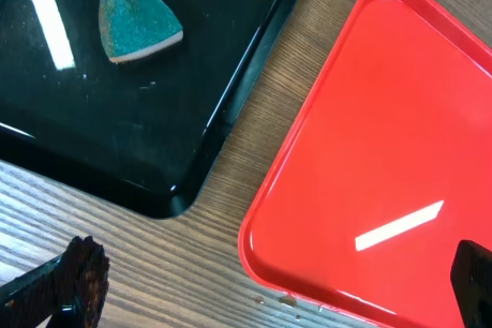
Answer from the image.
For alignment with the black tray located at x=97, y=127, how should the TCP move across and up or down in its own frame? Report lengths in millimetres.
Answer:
To line the gripper up with the black tray located at x=97, y=127 in its own frame, it should move 135 mm left and 34 mm down.
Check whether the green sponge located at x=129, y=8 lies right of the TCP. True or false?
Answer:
False
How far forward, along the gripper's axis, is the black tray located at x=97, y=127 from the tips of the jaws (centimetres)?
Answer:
Estimated 16.3 cm.
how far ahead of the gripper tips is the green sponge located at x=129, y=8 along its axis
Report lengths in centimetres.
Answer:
16.7 cm or so.
